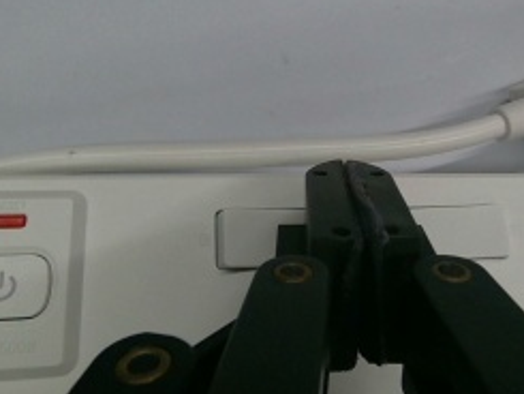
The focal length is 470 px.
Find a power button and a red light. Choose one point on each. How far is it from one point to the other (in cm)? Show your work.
Power button: pixel (1, 283), depth ≈ 9.5 cm
Red light: pixel (13, 221), depth ≈ 9.9 cm
Gap across the image ≈ 1.3 cm
Depth gap = 9.9 − 9.5 = 0.4 cm
Distance = √(gap across the image² + depth gap²) = √(1.3² + 0.4²) = 1.4 cm
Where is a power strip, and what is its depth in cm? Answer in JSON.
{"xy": [67, 264], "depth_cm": 10.0}
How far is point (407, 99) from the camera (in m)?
0.158
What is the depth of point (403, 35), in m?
0.165
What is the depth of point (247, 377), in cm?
5.4
